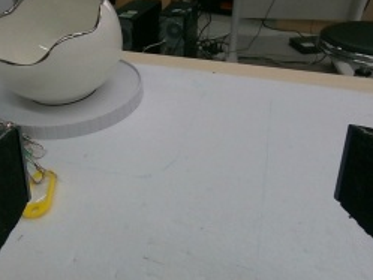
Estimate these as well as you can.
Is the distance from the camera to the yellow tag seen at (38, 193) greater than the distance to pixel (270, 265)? yep
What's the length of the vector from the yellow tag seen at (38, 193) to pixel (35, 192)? 0.1 inches
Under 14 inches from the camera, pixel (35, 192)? yep
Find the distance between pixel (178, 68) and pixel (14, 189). 14.4 inches
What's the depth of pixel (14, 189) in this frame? 2.9 inches
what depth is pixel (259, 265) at 8.0 inches
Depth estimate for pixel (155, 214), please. 9.0 inches
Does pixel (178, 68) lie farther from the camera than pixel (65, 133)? yep
